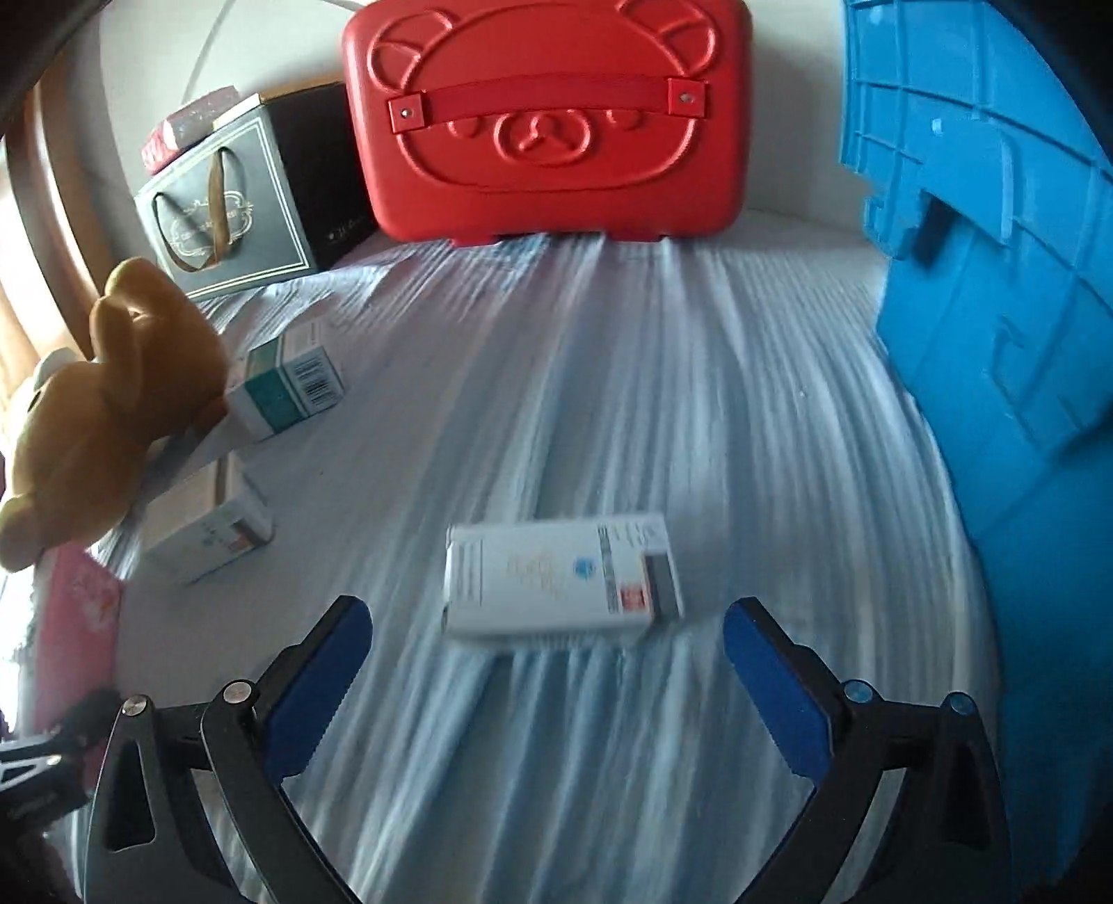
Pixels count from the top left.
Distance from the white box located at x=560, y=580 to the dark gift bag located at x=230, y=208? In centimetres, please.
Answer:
41.3
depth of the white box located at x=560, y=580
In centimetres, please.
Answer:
10.5
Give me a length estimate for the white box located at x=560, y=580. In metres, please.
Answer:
0.060
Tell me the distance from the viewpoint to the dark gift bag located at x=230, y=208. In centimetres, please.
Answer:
24.5
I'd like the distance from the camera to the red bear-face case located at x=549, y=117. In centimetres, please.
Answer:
19.8
